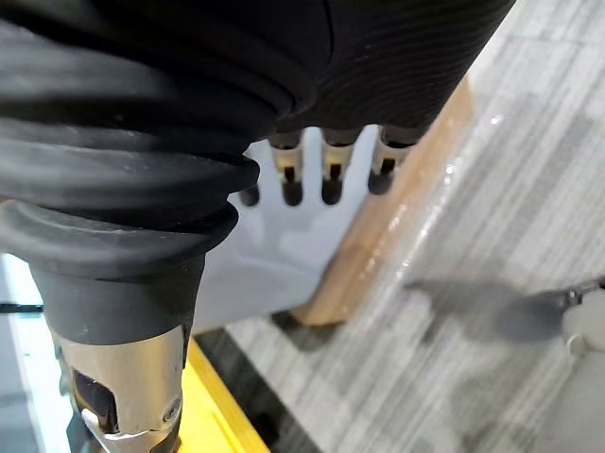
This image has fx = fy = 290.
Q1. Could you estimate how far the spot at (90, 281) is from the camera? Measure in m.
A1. 0.058 meters or so.

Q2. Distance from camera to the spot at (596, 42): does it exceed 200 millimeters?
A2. Yep.

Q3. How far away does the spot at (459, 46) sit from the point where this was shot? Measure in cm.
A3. I'd estimate 6.6 centimeters.

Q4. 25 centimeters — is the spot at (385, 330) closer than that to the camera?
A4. Nope.

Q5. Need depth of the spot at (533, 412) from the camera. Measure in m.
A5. I'd say 0.420 meters.

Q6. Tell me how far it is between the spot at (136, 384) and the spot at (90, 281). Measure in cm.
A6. It comes to 3.4 centimeters.

